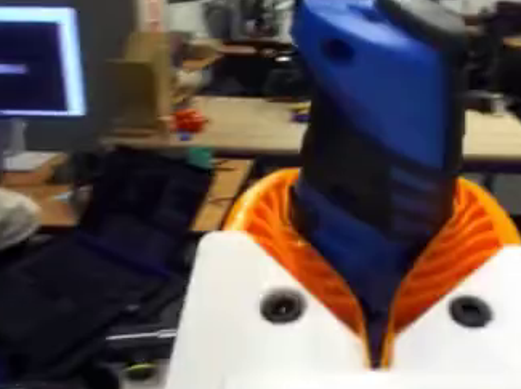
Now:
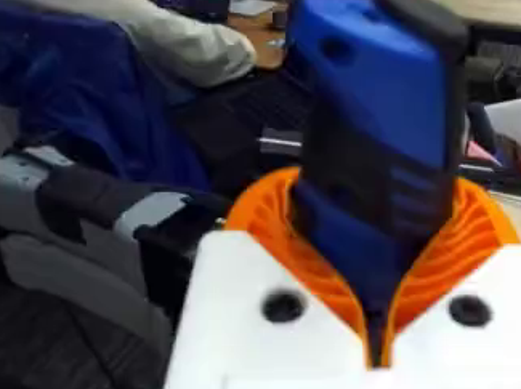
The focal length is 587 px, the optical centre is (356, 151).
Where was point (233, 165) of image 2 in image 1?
[42, 343]
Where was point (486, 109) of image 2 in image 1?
hidden
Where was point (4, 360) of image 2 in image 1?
out of view
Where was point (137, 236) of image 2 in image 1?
out of view
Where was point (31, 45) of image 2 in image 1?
out of view
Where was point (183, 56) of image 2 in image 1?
out of view
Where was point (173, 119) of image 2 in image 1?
out of view
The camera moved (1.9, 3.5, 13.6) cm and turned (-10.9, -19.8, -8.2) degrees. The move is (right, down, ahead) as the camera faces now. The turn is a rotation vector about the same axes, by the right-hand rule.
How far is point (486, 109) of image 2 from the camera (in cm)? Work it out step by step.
Same point in image 1: hidden, so can't triangulate
Depth by eye ≈ 114.9 cm
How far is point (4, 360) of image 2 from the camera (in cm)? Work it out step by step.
Same point in image 1: out of view, so can't triangulate
Depth by eye ≈ 168.9 cm
